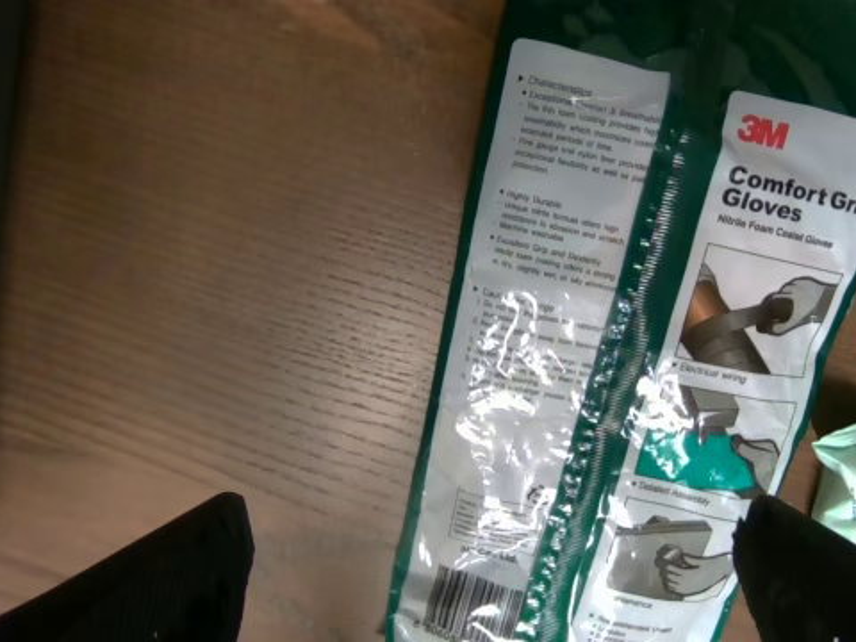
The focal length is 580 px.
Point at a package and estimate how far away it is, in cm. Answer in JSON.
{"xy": [705, 127], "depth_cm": 17.7}
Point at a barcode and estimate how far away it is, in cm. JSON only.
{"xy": [475, 607], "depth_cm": 22.8}
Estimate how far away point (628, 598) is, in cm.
21.9
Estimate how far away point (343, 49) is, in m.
0.19
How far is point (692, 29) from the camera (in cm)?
17.4
